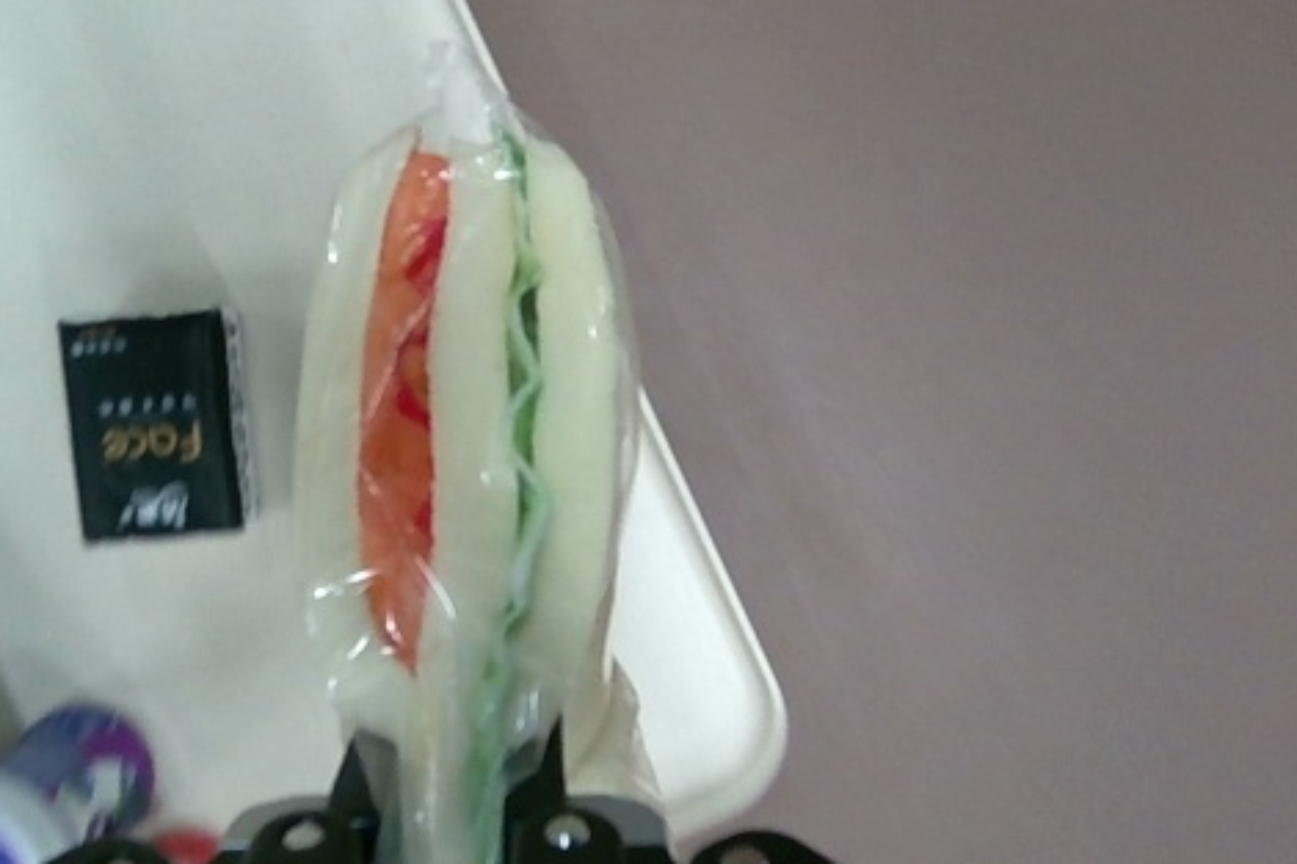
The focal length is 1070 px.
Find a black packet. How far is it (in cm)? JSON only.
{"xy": [153, 382], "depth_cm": 33.8}
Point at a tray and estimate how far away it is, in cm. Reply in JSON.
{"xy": [92, 97], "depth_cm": 36.2}
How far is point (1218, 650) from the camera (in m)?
0.358
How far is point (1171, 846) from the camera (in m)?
0.362
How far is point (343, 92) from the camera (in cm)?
35.9
